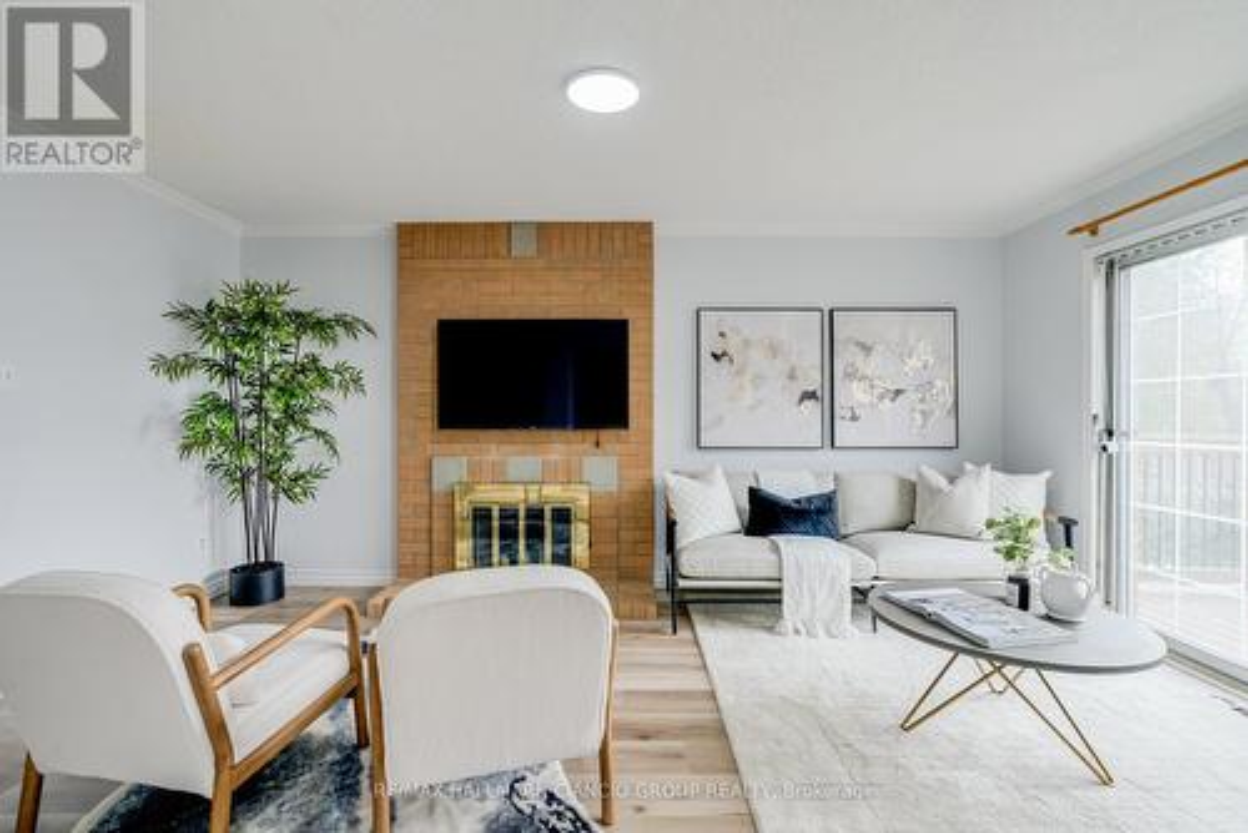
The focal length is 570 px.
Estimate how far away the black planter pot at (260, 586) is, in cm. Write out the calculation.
Edge pixels: (228, 583), (285, 583)
Actual size: about 35.8 cm
Size in the image = 285 - 228 = 57 px
Depth = focal length * actual size / size in the image = 570 * 35.8 / 57 = 358.0 cm
